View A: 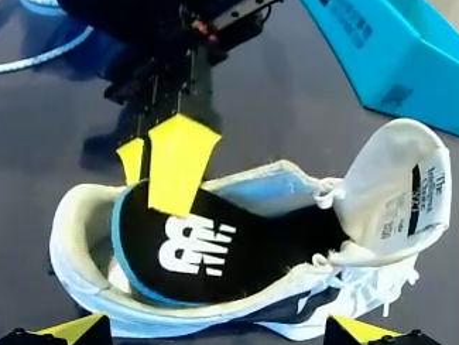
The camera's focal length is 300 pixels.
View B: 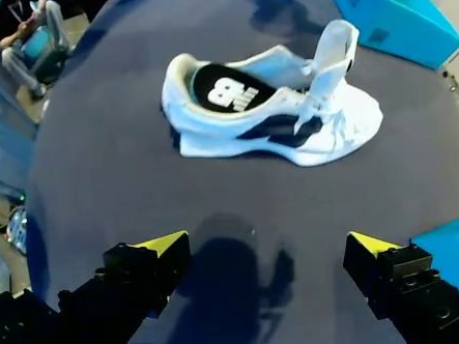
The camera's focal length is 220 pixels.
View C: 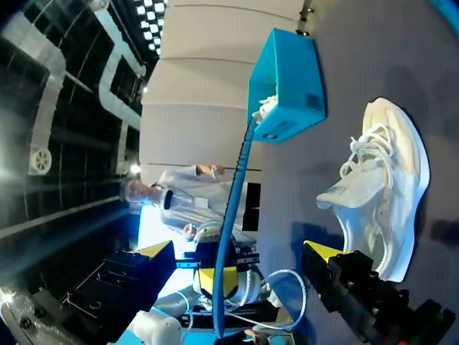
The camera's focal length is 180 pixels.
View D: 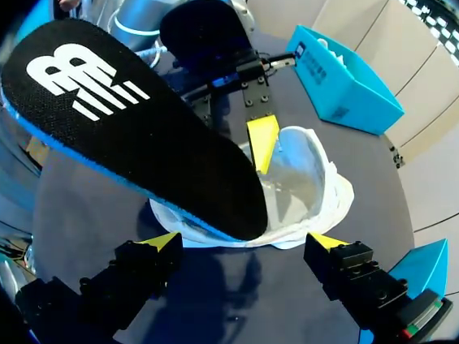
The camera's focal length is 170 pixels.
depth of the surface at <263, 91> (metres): 0.129
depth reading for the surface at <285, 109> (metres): 0.351
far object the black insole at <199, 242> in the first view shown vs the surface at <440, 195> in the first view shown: black insole at <199, 242> in the first view shown
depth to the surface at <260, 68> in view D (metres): 0.129
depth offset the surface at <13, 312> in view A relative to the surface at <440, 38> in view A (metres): -0.338
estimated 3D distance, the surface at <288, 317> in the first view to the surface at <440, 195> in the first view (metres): 0.119
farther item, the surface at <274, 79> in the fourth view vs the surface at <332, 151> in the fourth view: surface at <274, 79> in the fourth view
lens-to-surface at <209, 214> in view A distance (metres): 0.157
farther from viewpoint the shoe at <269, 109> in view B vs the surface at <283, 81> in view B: surface at <283, 81> in view B
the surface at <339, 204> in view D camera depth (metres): 0.198
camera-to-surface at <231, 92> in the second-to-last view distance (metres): 1.867
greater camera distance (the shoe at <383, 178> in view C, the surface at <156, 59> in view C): surface at <156, 59> in view C
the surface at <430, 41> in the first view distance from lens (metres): 0.537
